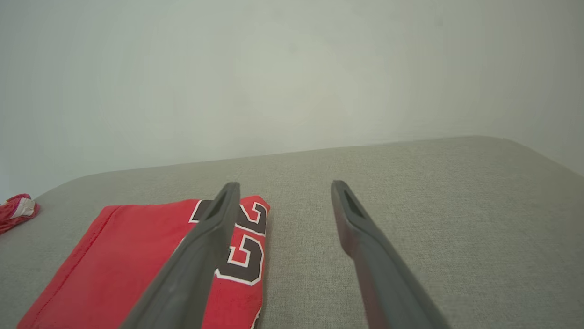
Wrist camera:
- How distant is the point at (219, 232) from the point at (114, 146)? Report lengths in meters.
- approximately 0.828 meters
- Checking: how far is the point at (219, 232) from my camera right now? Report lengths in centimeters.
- approximately 8.1 centimeters
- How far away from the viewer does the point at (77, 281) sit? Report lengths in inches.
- approximately 8.2 inches
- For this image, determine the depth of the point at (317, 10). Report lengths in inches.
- approximately 20.1 inches
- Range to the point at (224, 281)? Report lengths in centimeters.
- approximately 17.7 centimeters
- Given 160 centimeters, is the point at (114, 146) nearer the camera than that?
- yes
